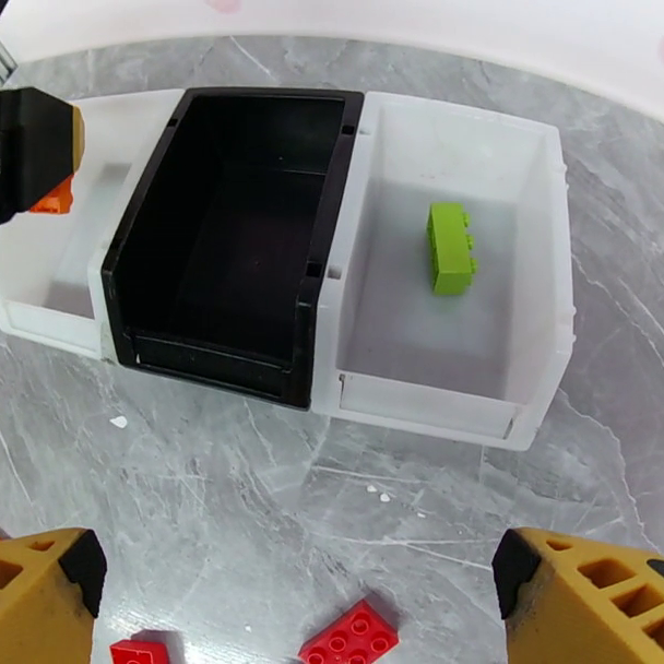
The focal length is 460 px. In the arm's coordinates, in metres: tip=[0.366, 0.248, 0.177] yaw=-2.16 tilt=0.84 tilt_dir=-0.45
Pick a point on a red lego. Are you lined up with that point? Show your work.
Red lego: pixel (358, 637)
Going straight down, the gripper lands at: (347, 520)
Gap right in the image ≈ 0.007 m
Gap up in the image ≈ -0.068 m
Image right, in the arm's axes = (cos(yaw), sin(yaw)) = (cos(-2.16), sin(-2.16)) = (-0.556, -0.831)
Image up, in the arm's axes = (-sin(yaw), cos(yaw)) = (0.831, -0.556)
Move = gap right * image right + gap up * image up = 0.007 * (-0.556, -0.831) + (-0.068) * (0.831, -0.556) = (-0.060, 0.032) m
Goal = tip + move = (0.366, 0.248) + (-0.060, 0.032) = (0.306, 0.280) m
Length of the move = sqrt((-0.060)^2 + 0.032^2) = 0.068 m
Lined up (within 0.02 m)? 0.068 >= 0.02, so no
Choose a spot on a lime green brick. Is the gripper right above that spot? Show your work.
Lime green brick: pixel (452, 261)
Going straight down, the gripper lands at: (347, 520)
Gap right in the image ≈ 0.067 m
Gap up in the image ≈ 0.139 m
Image right, in the arm's axes = (cos(yaw), sin(yaw)) = (cos(-2.16), sin(-2.16)) = (-0.556, -0.831)
Image up, in the arm's axes = (-sin(yaw), cos(yaw)) = (0.831, -0.556)
Move = gap right * image right + gap up * image up = 0.067 * (-0.556, -0.831) + 0.139 * (0.831, -0.556) = (0.078, -0.133) m
Goal = tip + move = (0.366, 0.248) + (0.078, -0.133) = (0.444, 0.115) m
Length of the move = sqrt(0.078^2 + (-0.133)^2) = 0.154 m
Lined up (within 0.02 m)? 0.154 >= 0.02, so no
